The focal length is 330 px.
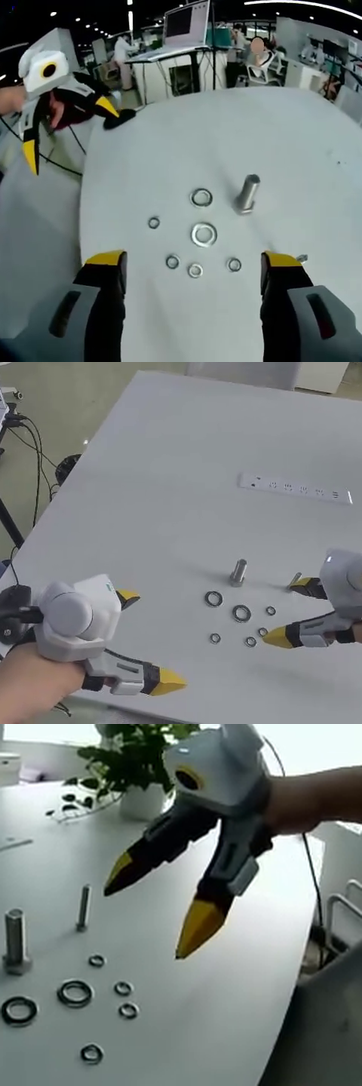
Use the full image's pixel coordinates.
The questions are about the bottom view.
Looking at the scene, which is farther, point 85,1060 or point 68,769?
point 68,769

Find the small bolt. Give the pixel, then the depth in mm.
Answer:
[84, 908], 384 mm

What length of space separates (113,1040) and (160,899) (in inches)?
11.75

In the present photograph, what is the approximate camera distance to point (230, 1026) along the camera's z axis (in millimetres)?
322

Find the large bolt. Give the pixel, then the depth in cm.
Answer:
(17,937), 28.2 cm

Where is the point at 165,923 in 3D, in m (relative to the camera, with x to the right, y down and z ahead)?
(-0.022, 0.026, 0.466)

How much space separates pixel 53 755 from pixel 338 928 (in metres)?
3.546

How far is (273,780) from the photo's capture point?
11.22 inches

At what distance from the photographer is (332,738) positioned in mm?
2220

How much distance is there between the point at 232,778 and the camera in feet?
0.793

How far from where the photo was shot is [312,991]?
40.5cm

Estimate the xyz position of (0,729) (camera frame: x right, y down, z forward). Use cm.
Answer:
(-227.8, -261.2, 361.4)

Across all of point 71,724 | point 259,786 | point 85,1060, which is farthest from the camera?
point 71,724

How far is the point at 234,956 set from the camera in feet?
1.453

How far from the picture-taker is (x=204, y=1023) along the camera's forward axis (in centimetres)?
31.5

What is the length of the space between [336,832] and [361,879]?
399mm

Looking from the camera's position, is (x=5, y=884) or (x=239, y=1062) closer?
(x=239, y=1062)

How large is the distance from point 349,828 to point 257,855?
8.179 feet

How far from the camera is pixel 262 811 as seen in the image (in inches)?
10.76
